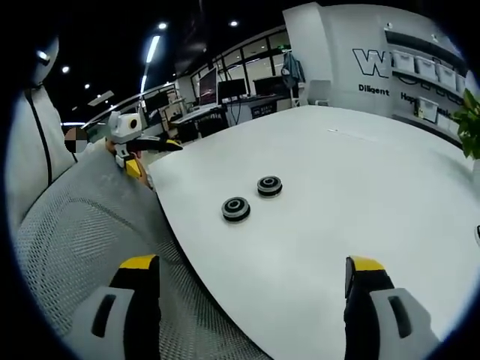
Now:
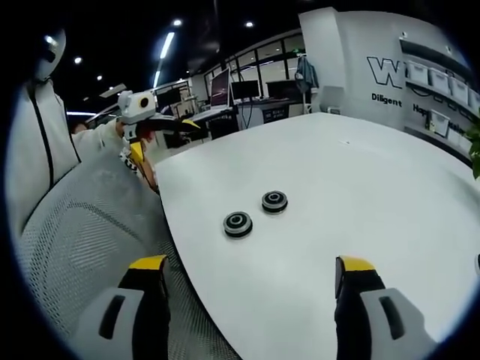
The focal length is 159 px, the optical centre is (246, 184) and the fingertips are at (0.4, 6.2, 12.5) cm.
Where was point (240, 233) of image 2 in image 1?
[238, 217]
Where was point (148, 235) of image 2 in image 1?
[145, 228]
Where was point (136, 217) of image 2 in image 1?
[133, 212]
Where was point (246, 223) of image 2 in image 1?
[243, 207]
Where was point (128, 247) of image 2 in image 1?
[127, 239]
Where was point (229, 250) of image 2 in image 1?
[229, 235]
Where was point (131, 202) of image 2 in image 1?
[128, 198]
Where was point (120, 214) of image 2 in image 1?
[118, 209]
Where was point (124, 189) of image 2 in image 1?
[121, 187]
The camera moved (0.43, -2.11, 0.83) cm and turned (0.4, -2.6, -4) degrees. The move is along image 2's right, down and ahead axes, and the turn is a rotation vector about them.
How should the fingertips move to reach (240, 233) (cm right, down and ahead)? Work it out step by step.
In image 1: (238, 217)
Lens distortion: too large to triangulate
Depth by eye ≈ 21.9 cm
Right of the camera ≈ -0.8 cm
Down from the camera ≈ 6.9 cm
Offset = (right, down, depth) − fingertips = (-0.8, 6.9, 21.9) − (0.4, 6.2, 12.5) = (-1.2, 0.7, 9.4) cm
Between the fingers? no
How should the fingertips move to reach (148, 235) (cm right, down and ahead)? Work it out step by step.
In image 1: (145, 228)
Lens distortion: too large to triangulate
Depth by eye ≈ 22.1 cm
Right of the camera ≈ -16.6 cm
Down from the camera ≈ 8.6 cm
Offset = (right, down, depth) − fingertips = (-16.6, 8.6, 22.1) − (0.4, 6.2, 12.5) = (-17.0, 2.4, 9.6) cm
Between the fingers? no
